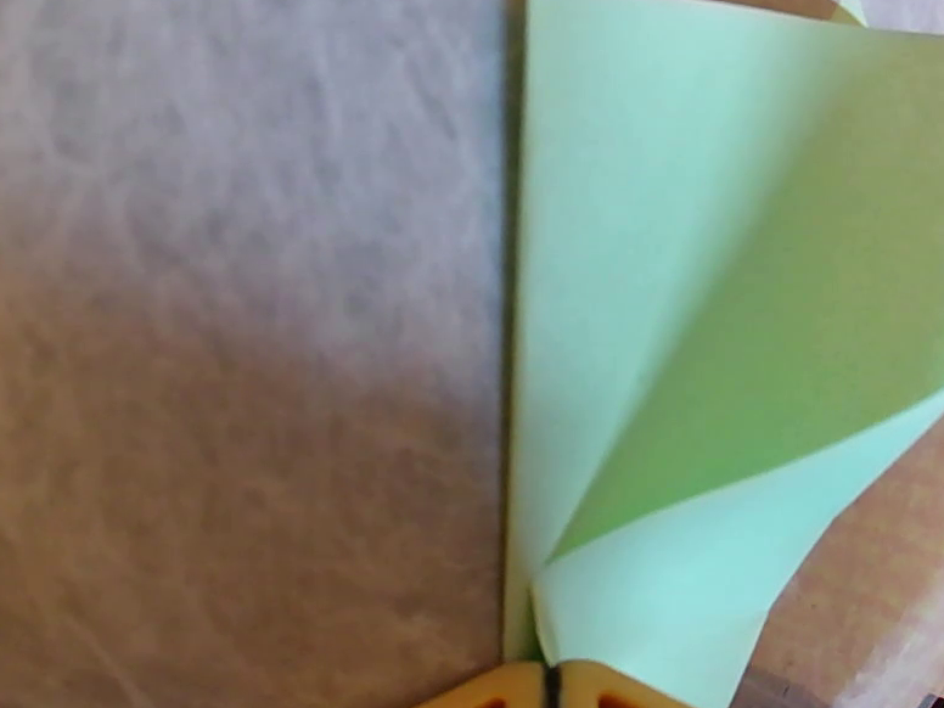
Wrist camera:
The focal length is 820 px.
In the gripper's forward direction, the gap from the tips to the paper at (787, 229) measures 0.023 m.
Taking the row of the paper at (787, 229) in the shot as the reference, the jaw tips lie below it.
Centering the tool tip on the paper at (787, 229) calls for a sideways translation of 0.038 m right.
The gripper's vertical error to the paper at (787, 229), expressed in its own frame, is 0.044 m up.
